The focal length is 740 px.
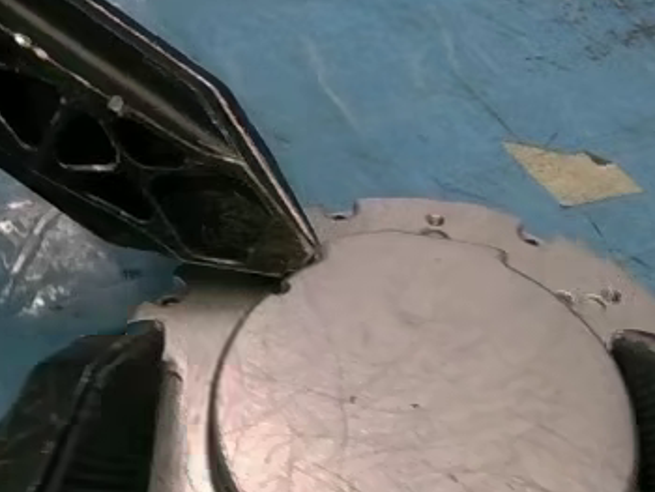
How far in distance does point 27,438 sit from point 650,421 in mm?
71

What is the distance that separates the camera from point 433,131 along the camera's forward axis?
0.204 metres

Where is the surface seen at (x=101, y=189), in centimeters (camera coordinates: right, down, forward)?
(-3.2, -0.8, 10.5)

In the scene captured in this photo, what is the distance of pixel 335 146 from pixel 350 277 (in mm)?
98

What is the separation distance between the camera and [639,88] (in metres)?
0.223

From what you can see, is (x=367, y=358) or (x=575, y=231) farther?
(x=575, y=231)

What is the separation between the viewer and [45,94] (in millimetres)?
100

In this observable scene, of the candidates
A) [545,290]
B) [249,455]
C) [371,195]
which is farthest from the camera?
[371,195]

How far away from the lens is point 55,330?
0.502 feet

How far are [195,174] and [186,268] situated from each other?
17 mm

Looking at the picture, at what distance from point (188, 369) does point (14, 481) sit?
0.038 meters

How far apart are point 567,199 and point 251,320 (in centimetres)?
11.7

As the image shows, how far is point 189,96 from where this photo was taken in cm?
10.1

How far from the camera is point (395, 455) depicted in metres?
0.084

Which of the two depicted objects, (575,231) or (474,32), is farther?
(474,32)

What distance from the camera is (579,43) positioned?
0.785 feet

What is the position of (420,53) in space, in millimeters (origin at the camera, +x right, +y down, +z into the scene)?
(28, -59, 229)

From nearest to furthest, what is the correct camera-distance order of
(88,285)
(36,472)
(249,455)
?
(36,472)
(249,455)
(88,285)

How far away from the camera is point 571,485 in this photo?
0.083 meters

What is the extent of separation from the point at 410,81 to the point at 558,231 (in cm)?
6.7

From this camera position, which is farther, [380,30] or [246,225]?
[380,30]

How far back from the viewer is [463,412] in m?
0.089

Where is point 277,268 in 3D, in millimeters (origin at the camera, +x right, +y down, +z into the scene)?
(-7, 3, 106)
